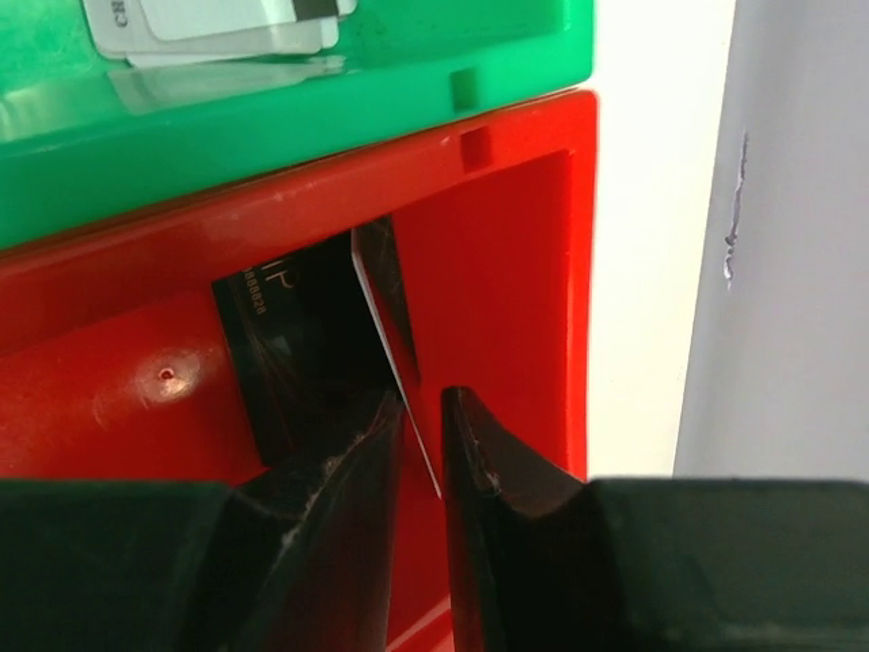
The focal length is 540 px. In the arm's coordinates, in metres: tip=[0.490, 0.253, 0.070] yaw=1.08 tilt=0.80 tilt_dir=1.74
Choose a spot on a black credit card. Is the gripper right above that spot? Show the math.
Black credit card: at (293, 355)
Going straight down, the gripper lands at: (351, 342)
Offset right in the picture ≈ -0.020 m
Offset up in the picture ≈ 0.001 m
Picture right, in the arm's axes = (cos(yaw), sin(yaw)) = (cos(1.08), sin(1.08)) = (0.471, 0.882)
Picture up, in the arm's axes = (-sin(yaw), cos(yaw)) = (-0.882, 0.471)
Move = offset right × picture right + offset up × picture up = -0.020 × (0.471, 0.882) + 0.001 × (-0.882, 0.471) = (-0.010, -0.017) m
New position = tip + move = (0.490, 0.253) + (-0.010, -0.017) = (0.480, 0.236) m
Length of the move = √((-0.010)² + (-0.017)²) = 0.01972 m
Lined up (within 0.02 m)? 0.01972 < 0.02, so yes
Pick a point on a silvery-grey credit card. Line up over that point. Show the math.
Silvery-grey credit card: at (217, 29)
Going straight down, the gripper lands at: (351, 342)
Offset right in the picture ≈ -0.030 m
Offset up in the picture ≈ 0.090 m
Picture right, in the arm's axes = (cos(yaw), sin(yaw)) = (cos(1.08), sin(1.08)) = (0.471, 0.882)
Picture up, in the arm's axes = (-sin(yaw), cos(yaw)) = (-0.882, 0.471)
Move = offset right × picture right + offset up × picture up = -0.030 × (0.471, 0.882) + 0.090 × (-0.882, 0.471) = (-0.094, 0.016) m
New position = tip + move = (0.490, 0.253) + (-0.094, 0.016) = (0.396, 0.269) m
Length of the move = √((-0.094)² + 0.016²) = 0.095 m
Lined up already (within 0.02 m)? 0.095 ≥ 0.02, so no
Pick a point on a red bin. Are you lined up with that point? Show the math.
Red bin: at (515, 231)
Going straight down, the gripper lands at: (351, 342)
Offset right in the picture ≈ 0.015 m
Offset up in the picture ≈ 0.046 m
Picture right, in the arm's axes = (cos(yaw), sin(yaw)) = (cos(1.08), sin(1.08)) = (0.471, 0.882)
Picture up, in the arm's axes = (-sin(yaw), cos(yaw)) = (-0.882, 0.471)
Move = offset right × picture right + offset up × picture up = 0.015 × (0.471, 0.882) + 0.046 × (-0.882, 0.471) = (-0.034, 0.035) m
New position = tip + move = (0.490, 0.253) + (-0.034, 0.035) = (0.456, 0.288) m
Length of the move = √((-0.034)² + 0.035²) = 0.049 m
Lined up (within 0.02 m)? 0.049 ≥ 0.02, so no
